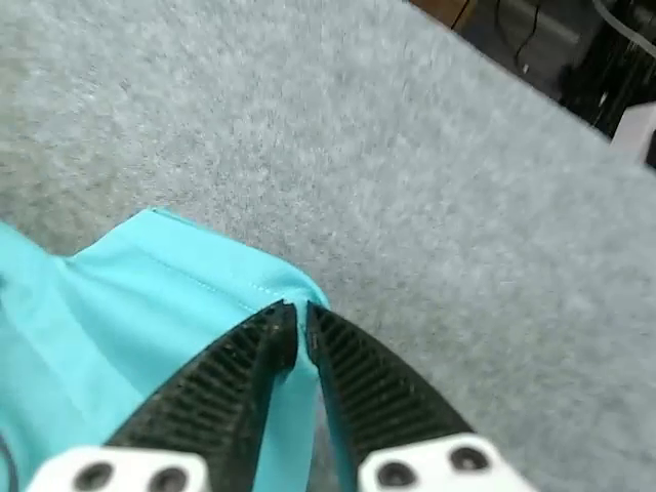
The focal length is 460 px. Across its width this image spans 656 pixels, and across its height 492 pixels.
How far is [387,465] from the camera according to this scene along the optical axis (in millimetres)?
75

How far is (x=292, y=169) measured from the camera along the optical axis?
26.1 cm

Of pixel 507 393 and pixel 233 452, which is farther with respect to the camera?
pixel 507 393

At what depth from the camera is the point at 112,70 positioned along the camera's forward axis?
0.872 ft

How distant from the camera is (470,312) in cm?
25.3

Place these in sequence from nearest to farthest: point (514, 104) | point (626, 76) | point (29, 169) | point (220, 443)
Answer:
point (220, 443)
point (29, 169)
point (514, 104)
point (626, 76)

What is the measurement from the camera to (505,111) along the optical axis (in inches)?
11.37

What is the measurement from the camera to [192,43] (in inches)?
10.83

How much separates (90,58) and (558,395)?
31.8 cm

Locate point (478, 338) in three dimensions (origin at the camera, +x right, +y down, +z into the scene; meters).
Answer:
(0.084, 0.053, 0.250)

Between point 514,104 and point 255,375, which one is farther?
point 514,104

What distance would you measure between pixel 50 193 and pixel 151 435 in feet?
0.666

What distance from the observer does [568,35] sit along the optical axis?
1128 mm

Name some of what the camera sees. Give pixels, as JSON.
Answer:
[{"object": "teal shirt", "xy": [155, 309]}]

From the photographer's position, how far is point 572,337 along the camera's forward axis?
259 millimetres

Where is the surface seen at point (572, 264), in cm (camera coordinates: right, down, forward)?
(14.4, 1.4, 27.0)

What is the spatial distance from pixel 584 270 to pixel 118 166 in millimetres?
267

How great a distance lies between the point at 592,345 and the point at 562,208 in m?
0.080
